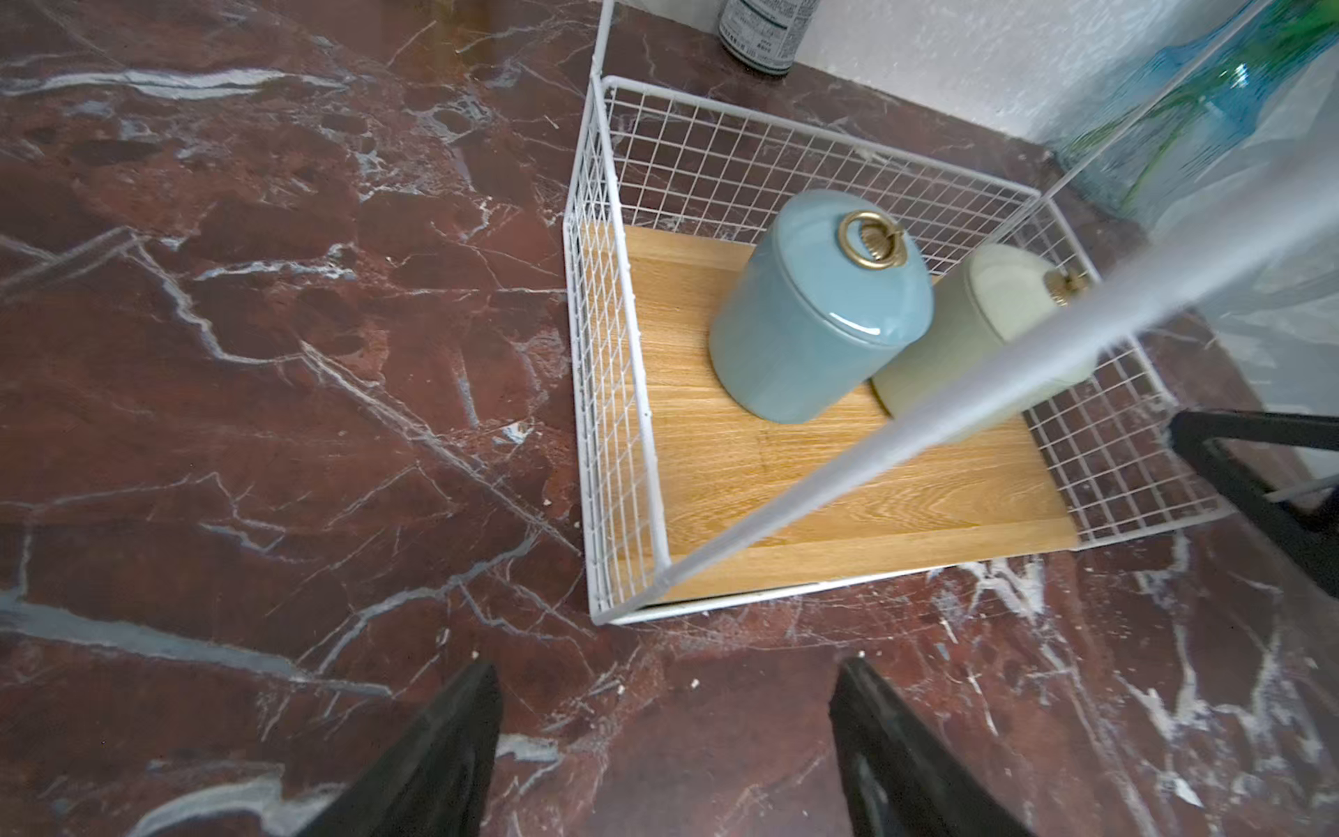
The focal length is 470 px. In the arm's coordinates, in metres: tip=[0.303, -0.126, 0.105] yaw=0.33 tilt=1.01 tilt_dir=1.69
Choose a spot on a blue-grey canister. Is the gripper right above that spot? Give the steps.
Blue-grey canister: pixel (830, 303)
Going straight down, the gripper lands at: (582, 688)
Gap right in the image ≈ 0.066 m
Gap up in the image ≈ 0.116 m
Image right, in the arm's axes = (cos(yaw), sin(yaw)) = (cos(0.33), sin(0.33)) = (0.946, 0.324)
Image up, in the arm's axes = (-sin(yaw), cos(yaw)) = (-0.324, 0.946)
Move = gap right × image right + gap up × image up = 0.066 × (0.946, 0.324) + 0.116 × (-0.324, 0.946) = (0.025, 0.131) m
Target = tip + move = (0.303, -0.126) + (0.025, 0.131) = (0.328, 0.005) m
Length of the move = √(0.025² + 0.131²) = 0.133 m
Lined up (within 0.02 m)? 0.133 ≥ 0.02, so no
